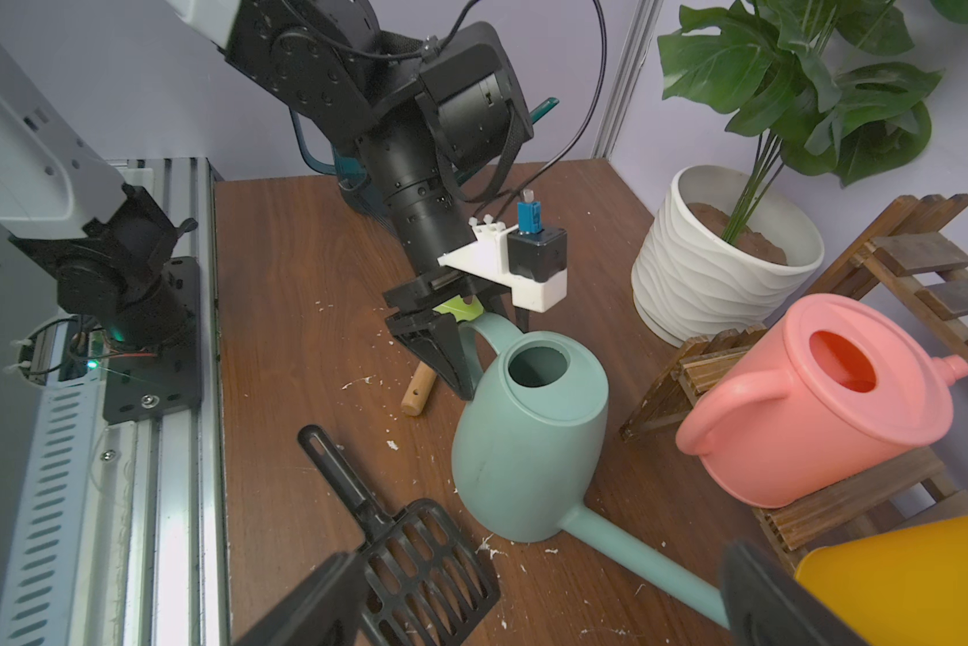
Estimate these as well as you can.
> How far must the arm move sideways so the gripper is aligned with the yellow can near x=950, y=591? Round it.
18 cm right
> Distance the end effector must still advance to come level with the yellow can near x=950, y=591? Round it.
5 cm
